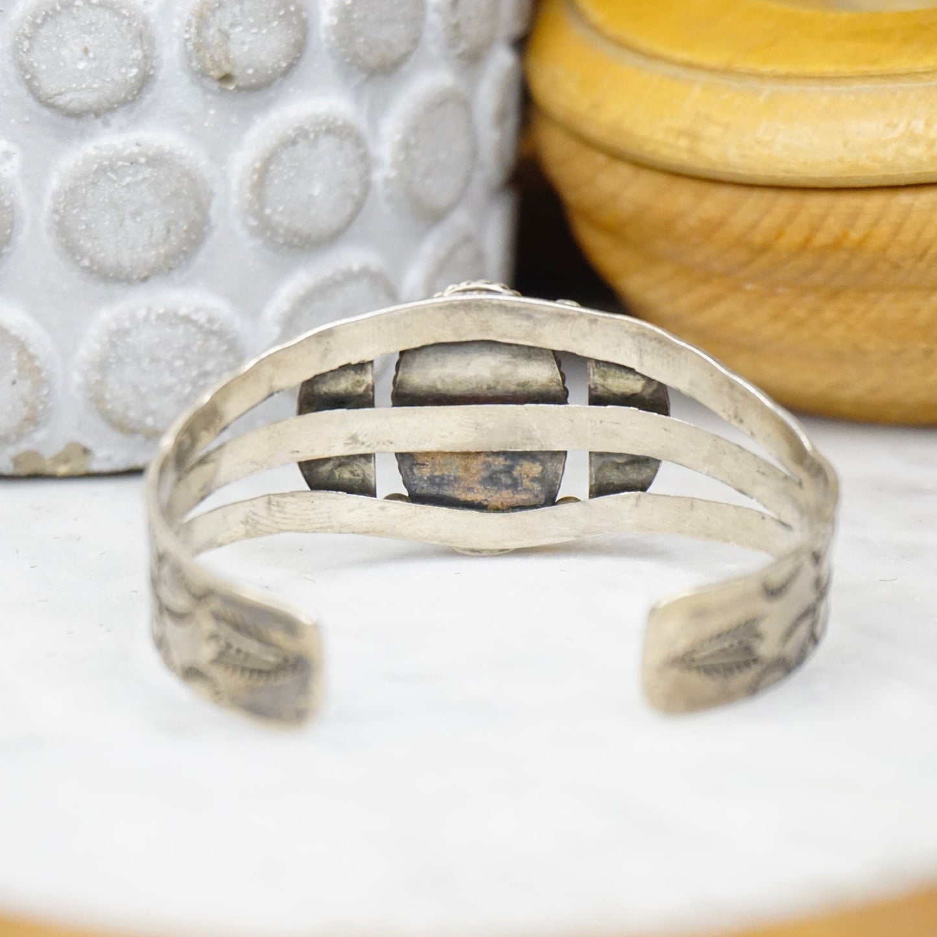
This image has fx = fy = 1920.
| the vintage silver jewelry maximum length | 59 mm. |
